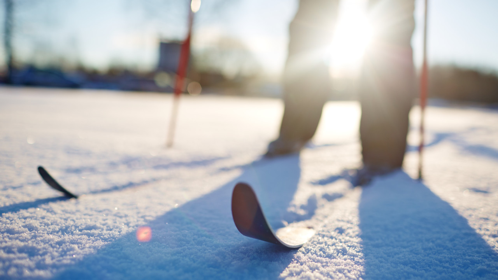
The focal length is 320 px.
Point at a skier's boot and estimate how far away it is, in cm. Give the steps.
Pixel: (369, 174)
Endpoints: (350, 179), (400, 167)
Apparent size = √((400 - 350)² + (179 - 167)²) = 51 px
Real size ≈ 16.8 cm
Distance = focal length · real size / apparent size = 320 · 16.8 / 51 = 105.4 cm
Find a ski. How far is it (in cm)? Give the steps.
Pixel: (259, 223)
Endpoints: (231, 200), (300, 246)
Apparent size = √((300 - 231)² + (246 - 200)²) = 83 px
Real size ≈ 14.0 cm
Distance = focal length · real size / apparent size = 320 · 14.0 / 83 = 54.0 cm
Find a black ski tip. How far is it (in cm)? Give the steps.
Pixel: (54, 182)
Endpoints: (37, 169), (77, 198)
Apparent size = √((77 - 37)² + (198 - 169)²) = 49 px
Real size ≈ 11.0 cm
Distance = focal length · real size / apparent size = 320 · 11.0 / 49 = 71.8 cm
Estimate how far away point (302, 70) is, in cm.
144.5
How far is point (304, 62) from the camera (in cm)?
143.9
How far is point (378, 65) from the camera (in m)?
1.065
